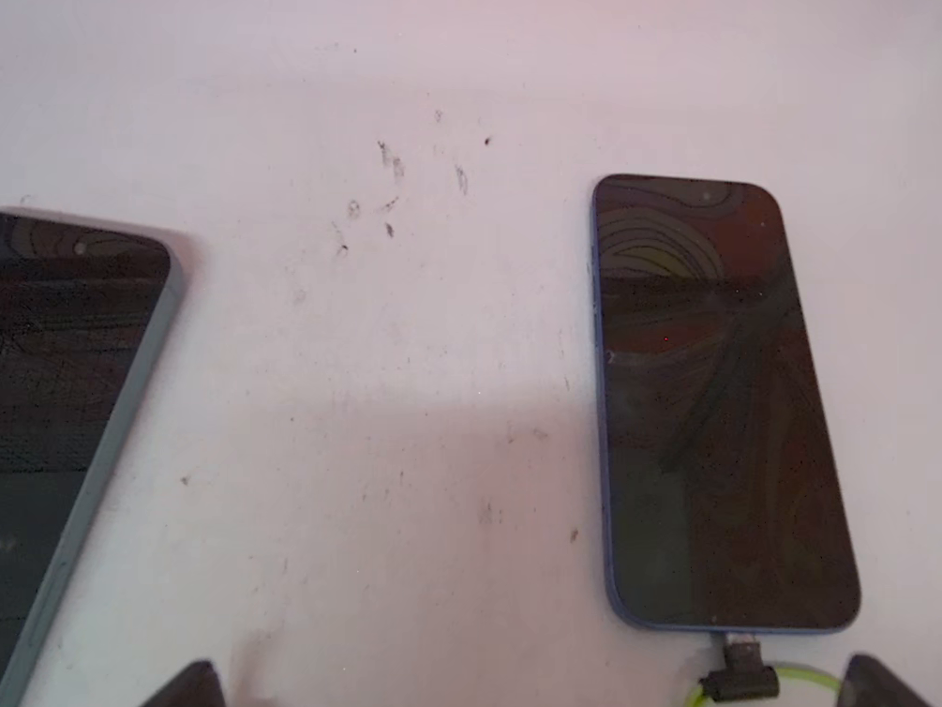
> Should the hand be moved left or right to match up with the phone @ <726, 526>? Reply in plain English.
That's right.
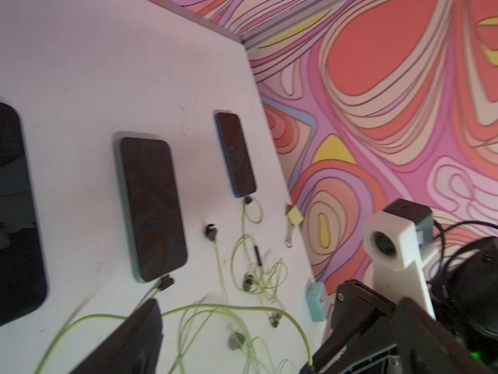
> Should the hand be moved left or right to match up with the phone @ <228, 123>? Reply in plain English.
That's left.
